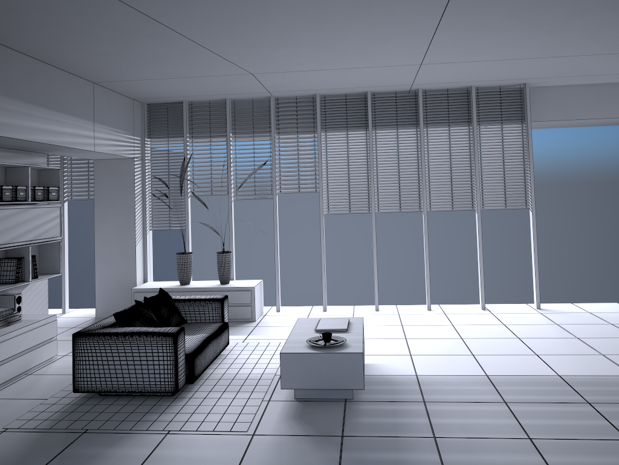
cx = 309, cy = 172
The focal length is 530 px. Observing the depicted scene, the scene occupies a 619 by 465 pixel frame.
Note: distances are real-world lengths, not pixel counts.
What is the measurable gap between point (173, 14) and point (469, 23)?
250 cm

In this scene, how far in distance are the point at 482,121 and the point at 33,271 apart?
594 centimetres

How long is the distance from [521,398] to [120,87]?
559cm

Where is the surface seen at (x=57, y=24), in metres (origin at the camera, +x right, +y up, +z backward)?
(-2.05, 1.20, -4.32)

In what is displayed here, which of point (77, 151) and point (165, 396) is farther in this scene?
point (77, 151)

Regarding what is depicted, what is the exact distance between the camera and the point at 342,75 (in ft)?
21.2

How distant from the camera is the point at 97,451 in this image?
343cm

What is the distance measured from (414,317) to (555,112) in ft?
11.5

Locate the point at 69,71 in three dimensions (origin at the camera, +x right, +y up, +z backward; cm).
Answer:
(-264, 112, -587)

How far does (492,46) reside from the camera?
5384 mm

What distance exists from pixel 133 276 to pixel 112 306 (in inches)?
20.3

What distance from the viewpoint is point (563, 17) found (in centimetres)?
456

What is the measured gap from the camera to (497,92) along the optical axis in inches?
292

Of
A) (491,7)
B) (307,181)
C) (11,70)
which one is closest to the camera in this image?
(491,7)

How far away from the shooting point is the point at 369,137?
7460 mm

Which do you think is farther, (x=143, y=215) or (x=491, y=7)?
(x=143, y=215)

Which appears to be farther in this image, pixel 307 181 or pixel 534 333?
pixel 307 181

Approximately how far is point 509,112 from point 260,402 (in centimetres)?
523

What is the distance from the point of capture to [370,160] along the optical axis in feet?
24.4

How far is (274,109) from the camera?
7.68m

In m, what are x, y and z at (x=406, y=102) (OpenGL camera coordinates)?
(1.38, 1.01, -7.57)

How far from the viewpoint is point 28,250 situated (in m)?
5.62

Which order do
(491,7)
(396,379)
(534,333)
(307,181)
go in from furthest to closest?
(307,181)
(534,333)
(396,379)
(491,7)
